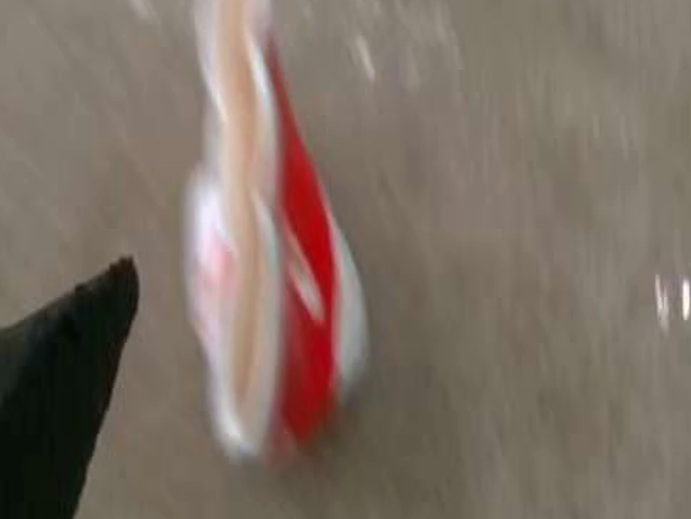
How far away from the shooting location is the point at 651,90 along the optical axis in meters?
0.41

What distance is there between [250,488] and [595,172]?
8.90 inches

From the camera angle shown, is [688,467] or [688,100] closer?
[688,467]

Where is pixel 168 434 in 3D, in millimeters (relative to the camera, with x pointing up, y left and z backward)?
(-54, 73, -287)

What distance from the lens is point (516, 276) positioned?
345 mm

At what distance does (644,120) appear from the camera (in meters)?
0.40

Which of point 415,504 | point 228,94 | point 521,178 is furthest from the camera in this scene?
point 521,178

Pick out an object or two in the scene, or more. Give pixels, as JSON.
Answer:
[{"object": "carton", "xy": [275, 258]}]

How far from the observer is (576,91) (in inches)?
15.63

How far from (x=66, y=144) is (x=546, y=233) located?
0.780 feet

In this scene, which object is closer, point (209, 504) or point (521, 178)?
point (209, 504)

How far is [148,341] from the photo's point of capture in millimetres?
299

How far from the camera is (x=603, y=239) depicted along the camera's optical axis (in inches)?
14.29

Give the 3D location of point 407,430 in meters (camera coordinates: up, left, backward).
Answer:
(-0.057, -0.028, -0.305)

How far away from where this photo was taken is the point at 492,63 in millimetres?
393

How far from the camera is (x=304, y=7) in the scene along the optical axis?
0.38 metres

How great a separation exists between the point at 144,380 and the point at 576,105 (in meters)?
0.26

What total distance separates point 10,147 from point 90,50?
54 millimetres
